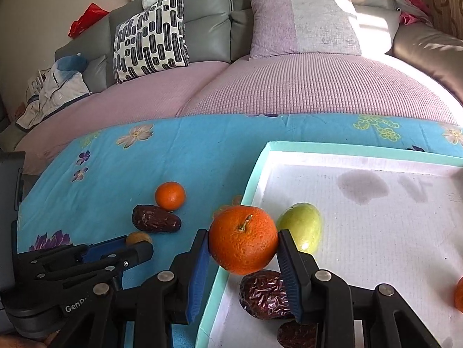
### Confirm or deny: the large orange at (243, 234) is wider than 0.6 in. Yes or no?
Yes

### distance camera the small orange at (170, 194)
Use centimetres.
23.2 cm

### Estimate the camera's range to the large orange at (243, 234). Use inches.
4.1 in

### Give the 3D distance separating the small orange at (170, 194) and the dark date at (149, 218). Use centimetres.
3.7 cm

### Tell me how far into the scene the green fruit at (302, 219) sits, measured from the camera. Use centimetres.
15.6 cm

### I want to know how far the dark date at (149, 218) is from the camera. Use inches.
8.3 in

